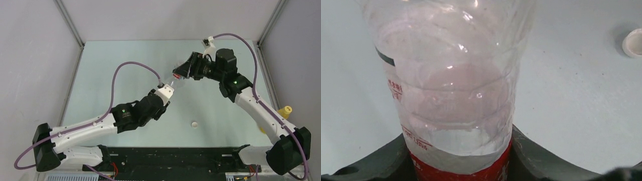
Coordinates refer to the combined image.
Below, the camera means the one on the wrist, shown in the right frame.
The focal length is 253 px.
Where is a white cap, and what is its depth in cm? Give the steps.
Position in the image: (639, 41)
Endpoints: (640, 28), (640, 56)
Size in the image = 56 − 28 = 28 px
Real size ≈ 3.2 cm
Distance = focal length × real size / size in the image = 253 × 3.2 / 28 = 28.9 cm
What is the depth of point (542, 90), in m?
0.306
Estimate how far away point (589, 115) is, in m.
0.292
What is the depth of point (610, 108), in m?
0.287
